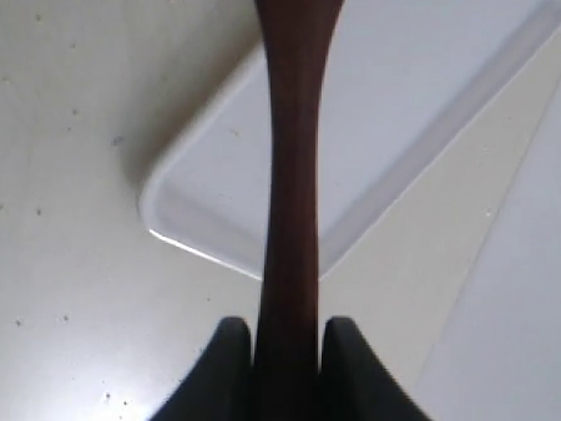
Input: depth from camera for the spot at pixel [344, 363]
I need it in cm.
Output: Around 9.7 cm.
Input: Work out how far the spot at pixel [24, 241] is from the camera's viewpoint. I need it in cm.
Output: Depth: 23.7 cm.
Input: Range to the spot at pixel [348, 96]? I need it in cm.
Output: It's 30.7 cm away.
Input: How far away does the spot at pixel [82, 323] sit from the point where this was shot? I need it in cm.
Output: Looks like 29.2 cm.
